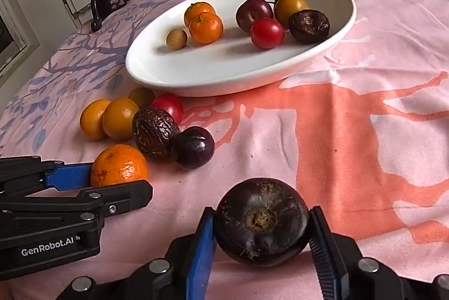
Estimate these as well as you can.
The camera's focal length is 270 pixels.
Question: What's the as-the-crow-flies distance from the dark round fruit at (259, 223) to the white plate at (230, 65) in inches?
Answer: 7.2

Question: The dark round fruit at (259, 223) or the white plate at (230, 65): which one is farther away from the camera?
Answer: white plate

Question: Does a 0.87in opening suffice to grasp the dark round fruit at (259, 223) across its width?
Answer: Nope

